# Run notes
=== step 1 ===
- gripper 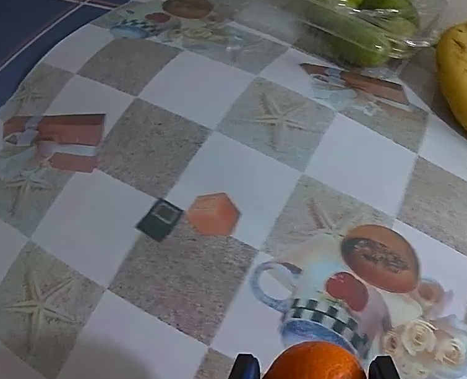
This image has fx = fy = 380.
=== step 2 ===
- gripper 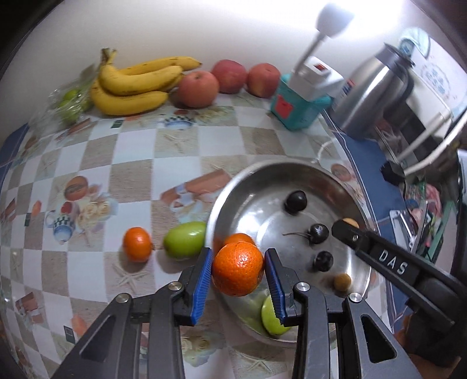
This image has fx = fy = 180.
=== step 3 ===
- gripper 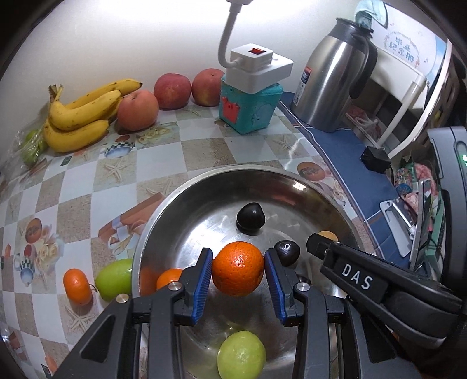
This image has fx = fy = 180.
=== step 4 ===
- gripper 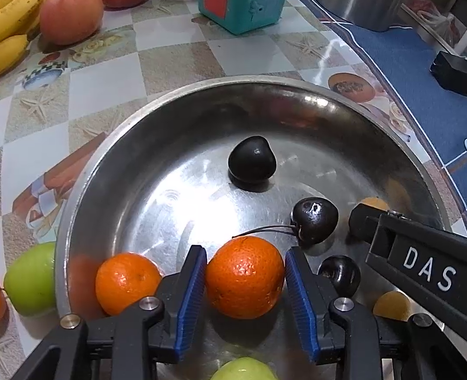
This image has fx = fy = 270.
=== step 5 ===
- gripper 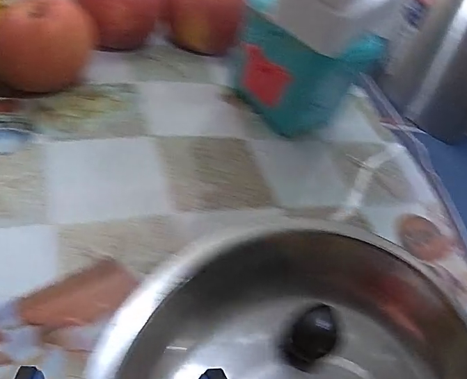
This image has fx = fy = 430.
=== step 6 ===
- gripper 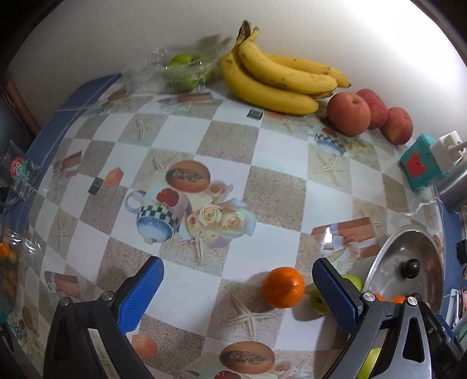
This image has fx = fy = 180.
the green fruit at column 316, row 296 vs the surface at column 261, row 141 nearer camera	green fruit at column 316, row 296
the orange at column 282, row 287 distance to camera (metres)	0.125
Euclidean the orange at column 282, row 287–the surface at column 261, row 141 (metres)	0.166
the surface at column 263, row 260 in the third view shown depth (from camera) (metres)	0.119
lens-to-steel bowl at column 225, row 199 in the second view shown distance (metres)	0.188
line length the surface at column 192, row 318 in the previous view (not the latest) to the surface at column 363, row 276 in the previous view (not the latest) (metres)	0.103
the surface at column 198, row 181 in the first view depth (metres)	0.238
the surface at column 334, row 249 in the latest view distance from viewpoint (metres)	0.167
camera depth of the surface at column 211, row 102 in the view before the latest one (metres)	0.313
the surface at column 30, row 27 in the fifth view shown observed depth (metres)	0.236
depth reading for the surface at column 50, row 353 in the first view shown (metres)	0.179
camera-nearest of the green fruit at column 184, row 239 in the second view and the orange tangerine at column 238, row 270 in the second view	orange tangerine
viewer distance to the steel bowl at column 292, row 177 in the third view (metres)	0.199
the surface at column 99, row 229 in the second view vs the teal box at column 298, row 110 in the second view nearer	surface at column 99, row 229 in the second view
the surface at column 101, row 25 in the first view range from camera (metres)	0.323
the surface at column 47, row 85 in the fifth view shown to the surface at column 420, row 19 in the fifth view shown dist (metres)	0.331
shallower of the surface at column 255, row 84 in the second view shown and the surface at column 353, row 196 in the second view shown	surface at column 353, row 196 in the second view shown
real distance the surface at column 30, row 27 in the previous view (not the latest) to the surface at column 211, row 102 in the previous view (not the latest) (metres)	0.138
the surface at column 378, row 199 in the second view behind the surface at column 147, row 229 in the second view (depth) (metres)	0.100
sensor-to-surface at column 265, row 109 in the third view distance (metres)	0.250
